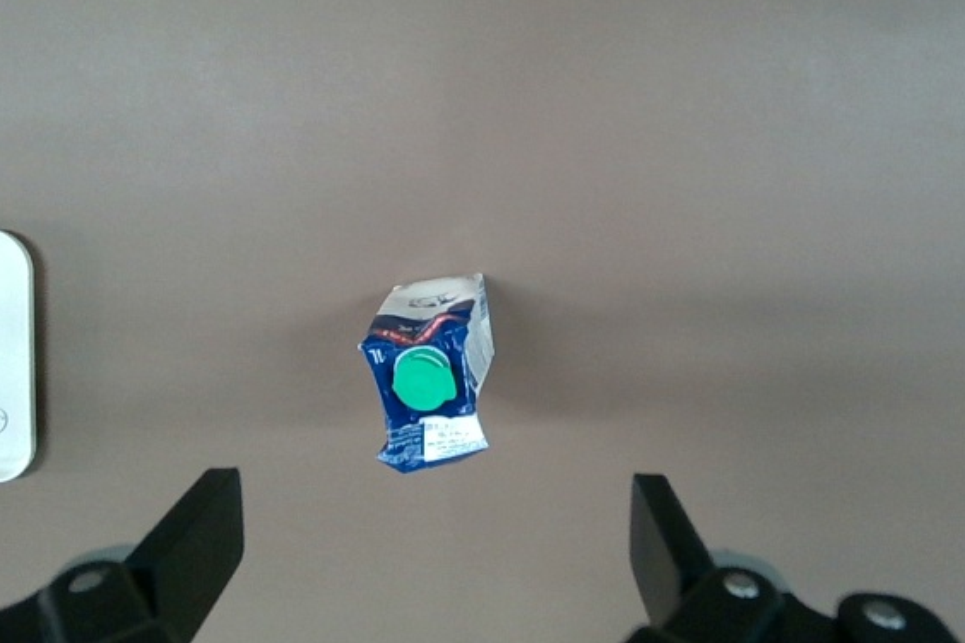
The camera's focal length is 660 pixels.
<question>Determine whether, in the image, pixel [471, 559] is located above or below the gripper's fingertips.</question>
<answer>Below</answer>
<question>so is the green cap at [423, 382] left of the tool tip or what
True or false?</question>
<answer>True</answer>
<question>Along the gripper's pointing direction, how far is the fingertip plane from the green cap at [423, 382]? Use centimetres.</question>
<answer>18.7</answer>
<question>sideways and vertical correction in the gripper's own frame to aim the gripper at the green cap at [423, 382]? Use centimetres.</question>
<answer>2.1 left, 3.3 down</answer>
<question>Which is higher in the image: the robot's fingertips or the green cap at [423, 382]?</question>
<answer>The green cap at [423, 382]</answer>
